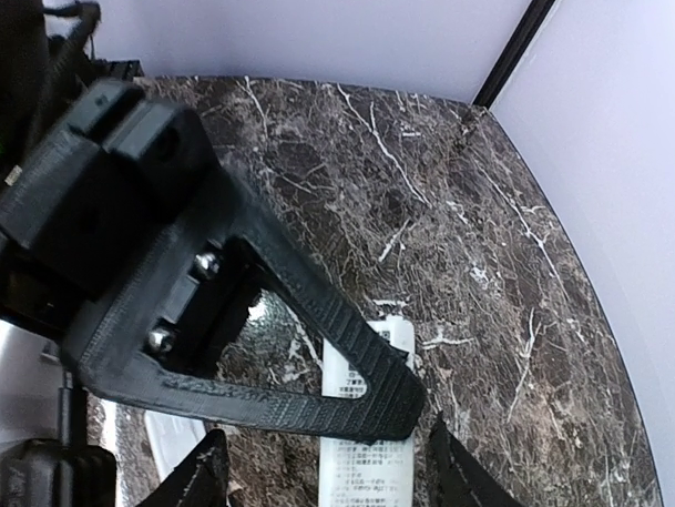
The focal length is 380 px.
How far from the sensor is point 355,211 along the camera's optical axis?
47.4 centimetres

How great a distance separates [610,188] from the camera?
522 mm

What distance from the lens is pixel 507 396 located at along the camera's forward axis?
388 mm

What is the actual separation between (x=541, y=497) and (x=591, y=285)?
387 millimetres

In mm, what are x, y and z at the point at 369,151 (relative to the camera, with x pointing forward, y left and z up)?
(546, -48, 150)

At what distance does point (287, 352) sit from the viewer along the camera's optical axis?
0.353 metres

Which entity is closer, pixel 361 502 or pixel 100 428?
pixel 361 502

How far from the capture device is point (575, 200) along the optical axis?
0.592m

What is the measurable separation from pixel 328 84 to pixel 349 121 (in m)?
0.104

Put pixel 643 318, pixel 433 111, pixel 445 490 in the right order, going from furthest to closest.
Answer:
pixel 433 111
pixel 643 318
pixel 445 490

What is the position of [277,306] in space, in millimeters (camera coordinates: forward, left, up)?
(376, 60, -53)

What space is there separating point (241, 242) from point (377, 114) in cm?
57.2

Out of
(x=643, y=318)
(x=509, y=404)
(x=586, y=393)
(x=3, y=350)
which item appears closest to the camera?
(x=3, y=350)

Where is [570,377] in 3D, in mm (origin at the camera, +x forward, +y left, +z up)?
(426, -313, -165)

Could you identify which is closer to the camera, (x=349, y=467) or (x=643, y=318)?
(x=349, y=467)

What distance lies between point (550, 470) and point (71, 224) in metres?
0.491

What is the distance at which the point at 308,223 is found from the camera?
44.3 cm

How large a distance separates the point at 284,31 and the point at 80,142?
612mm

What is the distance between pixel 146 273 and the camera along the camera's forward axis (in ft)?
0.271

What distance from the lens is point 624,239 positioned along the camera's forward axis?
500 millimetres

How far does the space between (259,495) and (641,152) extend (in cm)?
68.4

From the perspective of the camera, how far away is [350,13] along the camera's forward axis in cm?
56.7

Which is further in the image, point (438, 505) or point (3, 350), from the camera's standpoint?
point (3, 350)
